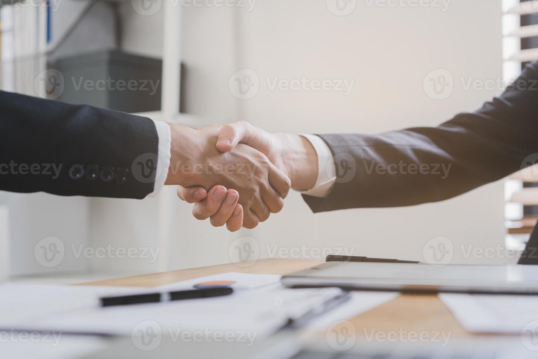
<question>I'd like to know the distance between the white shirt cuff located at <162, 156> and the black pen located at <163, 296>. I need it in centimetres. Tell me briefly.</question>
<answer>34.2 centimetres or so.</answer>
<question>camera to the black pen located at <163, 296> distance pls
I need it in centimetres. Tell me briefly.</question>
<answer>The camera is 67.8 centimetres from the black pen located at <163, 296>.</answer>
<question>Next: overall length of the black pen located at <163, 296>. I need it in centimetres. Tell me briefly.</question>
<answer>It comes to about 12.5 centimetres.</answer>
